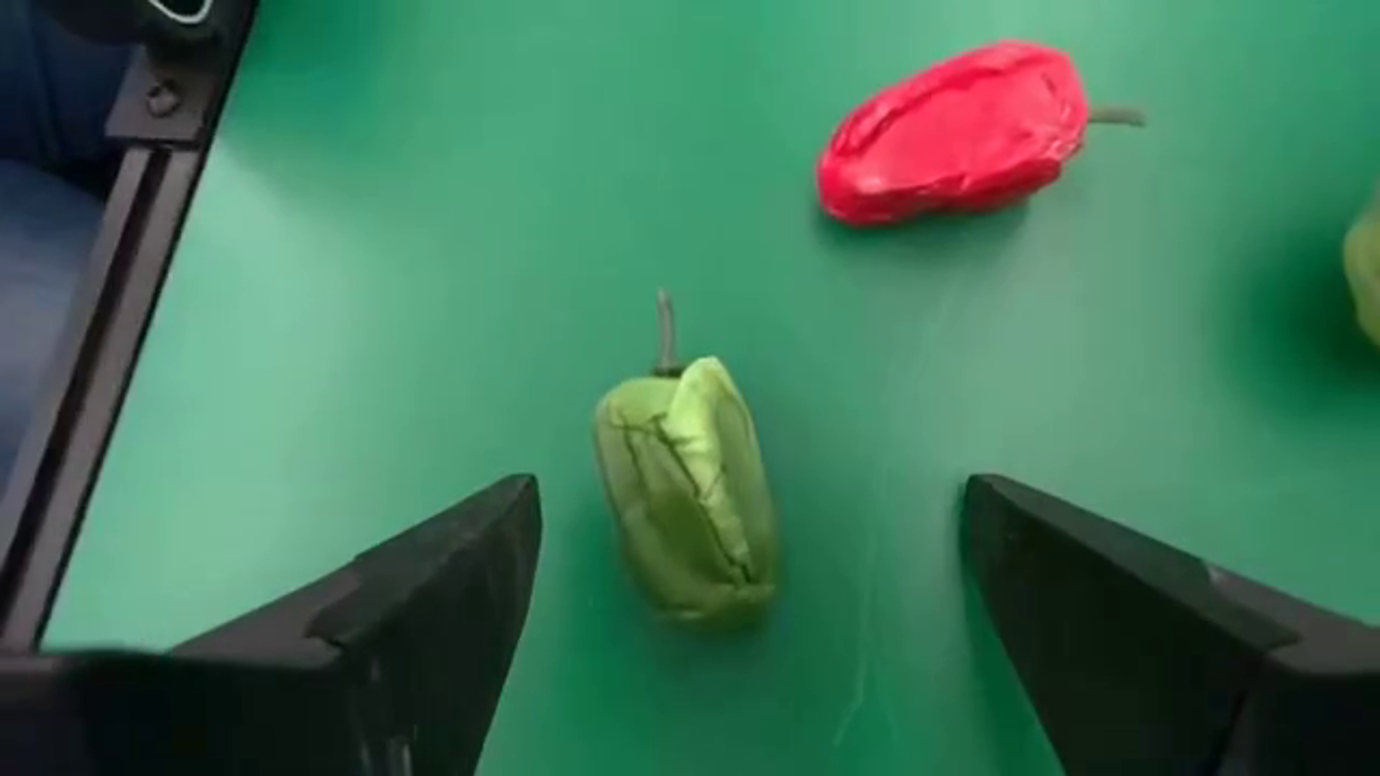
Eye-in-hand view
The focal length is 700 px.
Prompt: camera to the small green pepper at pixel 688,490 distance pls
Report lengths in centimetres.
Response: Its depth is about 9.8 centimetres.

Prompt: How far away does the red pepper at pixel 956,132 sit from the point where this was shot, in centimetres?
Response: The red pepper at pixel 956,132 sits about 10.8 centimetres away.

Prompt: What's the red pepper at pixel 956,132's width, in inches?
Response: 1.0 inches, roughly.

